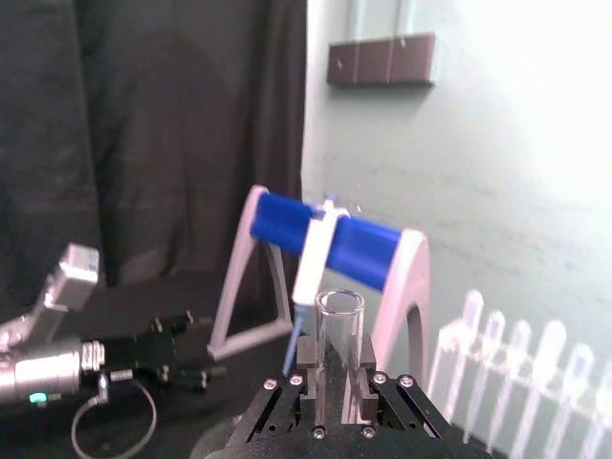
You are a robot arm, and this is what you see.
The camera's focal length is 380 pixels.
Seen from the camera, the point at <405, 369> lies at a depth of 36.0in.
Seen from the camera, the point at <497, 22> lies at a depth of 25.8in.
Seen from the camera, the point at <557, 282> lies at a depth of 25.5in.
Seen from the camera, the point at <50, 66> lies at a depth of 24.7in.
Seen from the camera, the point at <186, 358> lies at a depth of 23.8in.
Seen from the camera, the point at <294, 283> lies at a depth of 43.1in.
